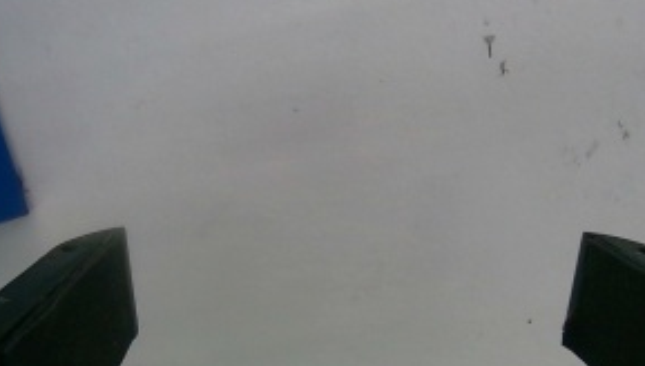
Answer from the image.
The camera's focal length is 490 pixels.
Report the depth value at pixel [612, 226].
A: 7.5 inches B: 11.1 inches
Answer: A
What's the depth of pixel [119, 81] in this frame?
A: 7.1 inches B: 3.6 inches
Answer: A
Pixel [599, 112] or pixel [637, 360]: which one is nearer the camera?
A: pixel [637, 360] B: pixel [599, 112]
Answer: A
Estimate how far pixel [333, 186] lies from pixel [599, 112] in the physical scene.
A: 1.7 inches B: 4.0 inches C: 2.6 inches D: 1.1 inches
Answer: B
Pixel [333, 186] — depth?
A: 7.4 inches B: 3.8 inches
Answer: A
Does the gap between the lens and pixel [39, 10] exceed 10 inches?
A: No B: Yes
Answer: A
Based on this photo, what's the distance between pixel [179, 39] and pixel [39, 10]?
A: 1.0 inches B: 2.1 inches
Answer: B
